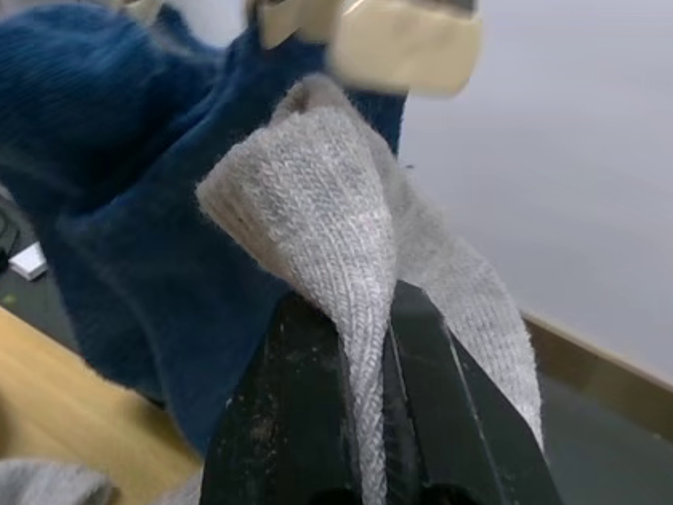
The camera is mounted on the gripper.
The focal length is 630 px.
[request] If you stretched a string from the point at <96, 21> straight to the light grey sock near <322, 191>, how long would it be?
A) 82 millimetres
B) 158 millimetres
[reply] A)
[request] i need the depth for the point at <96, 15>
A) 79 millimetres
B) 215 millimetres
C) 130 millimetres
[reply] C)
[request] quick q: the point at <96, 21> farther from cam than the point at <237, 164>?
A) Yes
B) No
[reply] A)
